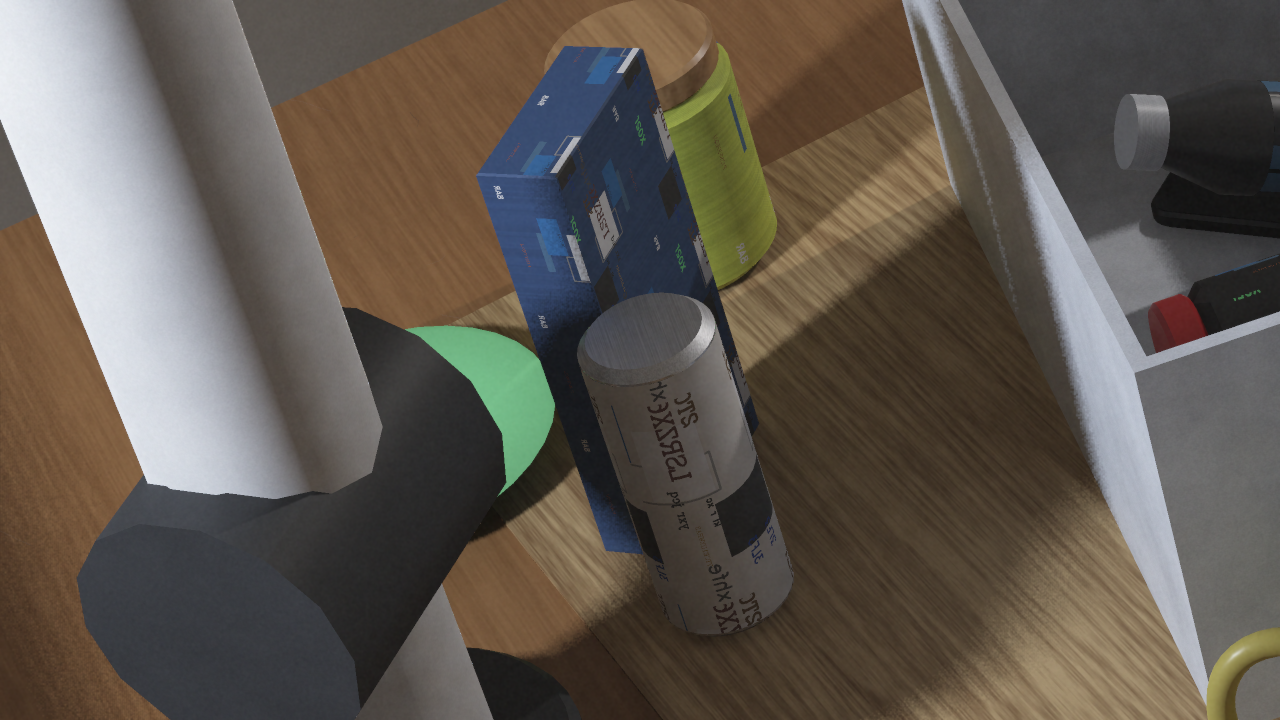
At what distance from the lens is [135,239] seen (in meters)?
1.375

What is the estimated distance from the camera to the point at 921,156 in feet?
6.088

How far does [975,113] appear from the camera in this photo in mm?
1643

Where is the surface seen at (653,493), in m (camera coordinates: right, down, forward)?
(0.005, 0.050, 1.594)

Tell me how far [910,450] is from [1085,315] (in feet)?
0.668

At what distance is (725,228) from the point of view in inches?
70.71

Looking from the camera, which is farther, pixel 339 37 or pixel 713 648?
pixel 339 37

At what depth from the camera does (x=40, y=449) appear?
6.093 feet

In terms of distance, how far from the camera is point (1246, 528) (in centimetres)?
147.4

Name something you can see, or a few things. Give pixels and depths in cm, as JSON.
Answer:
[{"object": "can", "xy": [686, 463], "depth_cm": 158.3}]

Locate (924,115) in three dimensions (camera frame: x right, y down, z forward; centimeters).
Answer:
(12.6, -10.8, 188.0)

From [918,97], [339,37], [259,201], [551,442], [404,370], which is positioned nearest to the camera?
[259,201]

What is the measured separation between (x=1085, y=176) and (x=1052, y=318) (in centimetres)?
20.4

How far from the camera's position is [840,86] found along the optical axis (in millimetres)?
1918

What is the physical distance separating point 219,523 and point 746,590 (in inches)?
10.50

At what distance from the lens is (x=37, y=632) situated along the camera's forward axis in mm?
1756

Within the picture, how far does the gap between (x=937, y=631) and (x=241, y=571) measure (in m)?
0.305

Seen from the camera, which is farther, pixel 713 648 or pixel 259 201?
pixel 713 648
